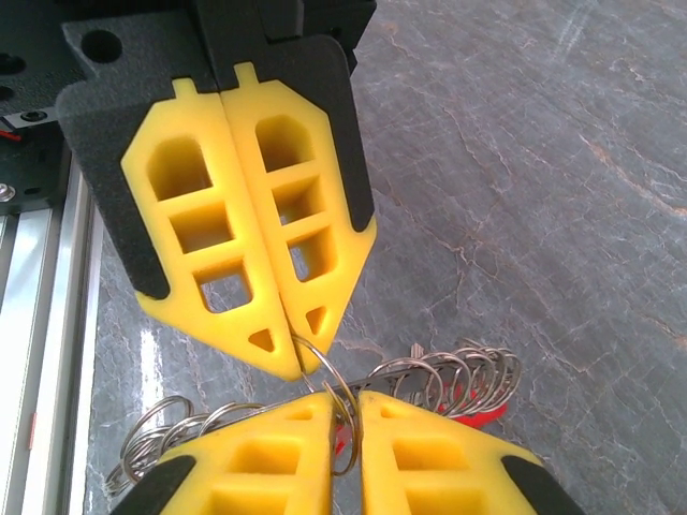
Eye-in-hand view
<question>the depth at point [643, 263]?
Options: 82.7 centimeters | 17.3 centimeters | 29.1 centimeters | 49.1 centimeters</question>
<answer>29.1 centimeters</answer>
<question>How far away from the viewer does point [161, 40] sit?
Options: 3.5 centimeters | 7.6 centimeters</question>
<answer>7.6 centimeters</answer>
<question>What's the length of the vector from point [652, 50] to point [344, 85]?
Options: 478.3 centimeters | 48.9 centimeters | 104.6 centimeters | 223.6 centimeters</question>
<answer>48.9 centimeters</answer>
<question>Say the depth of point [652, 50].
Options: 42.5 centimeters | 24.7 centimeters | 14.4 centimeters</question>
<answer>42.5 centimeters</answer>
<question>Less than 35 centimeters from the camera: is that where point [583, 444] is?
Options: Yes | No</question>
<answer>Yes</answer>
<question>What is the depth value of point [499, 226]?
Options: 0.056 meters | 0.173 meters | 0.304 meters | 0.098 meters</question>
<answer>0.304 meters</answer>
